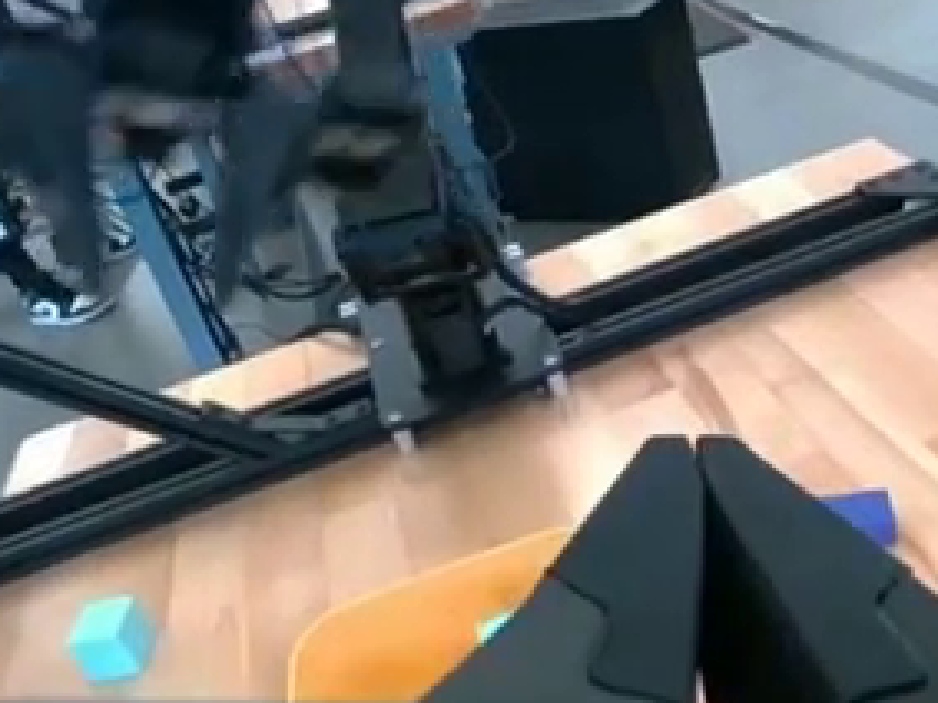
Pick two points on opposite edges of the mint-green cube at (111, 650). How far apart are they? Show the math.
True size ~ 4.3 cm
Endpoints: (111, 598), (111, 681)
Size in the image = 681 - 598 = 83 px
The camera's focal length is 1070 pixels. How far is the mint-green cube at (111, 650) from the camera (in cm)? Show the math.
Distance = focal length * true size / size in the image = 1070 * 4.3 / 83 = 55.4 cm
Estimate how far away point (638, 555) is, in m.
0.08
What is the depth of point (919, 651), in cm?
6.7
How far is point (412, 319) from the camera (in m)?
0.69
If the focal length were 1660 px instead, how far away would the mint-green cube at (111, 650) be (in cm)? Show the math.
Distance = focal length * true size / size in the image = 1660 * 4.3 / 83 = 86.0 cm
